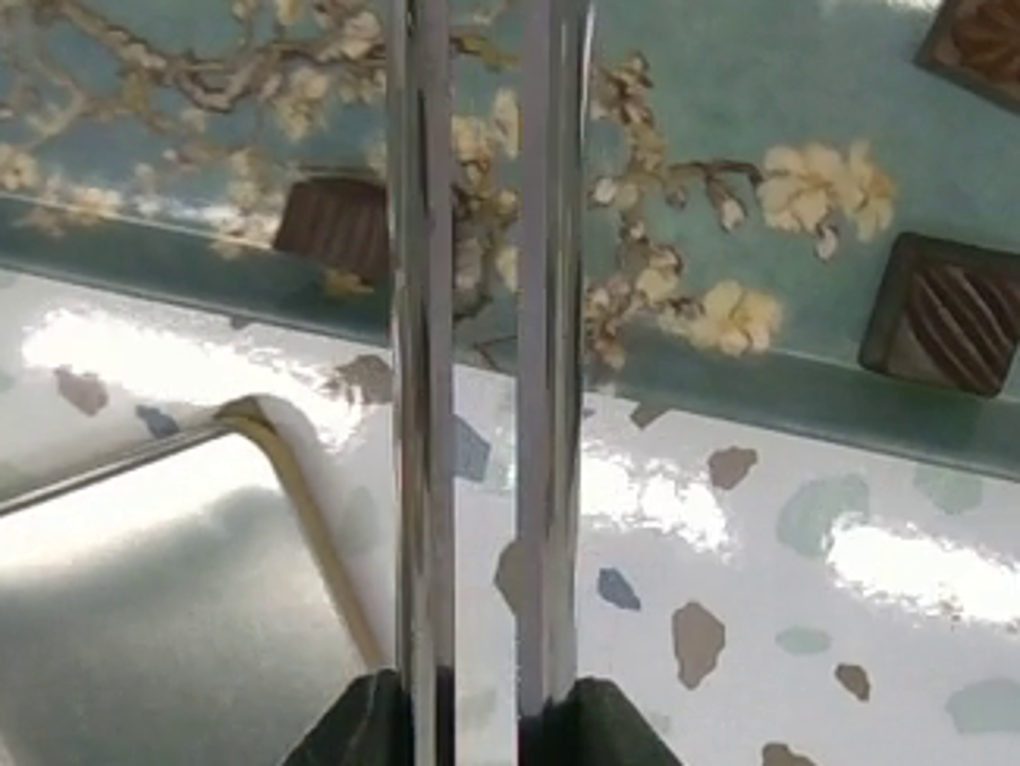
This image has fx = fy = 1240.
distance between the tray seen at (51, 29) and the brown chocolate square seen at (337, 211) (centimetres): 8
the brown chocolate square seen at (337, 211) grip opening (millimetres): 21
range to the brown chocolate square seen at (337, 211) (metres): 0.23
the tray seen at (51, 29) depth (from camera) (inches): 10
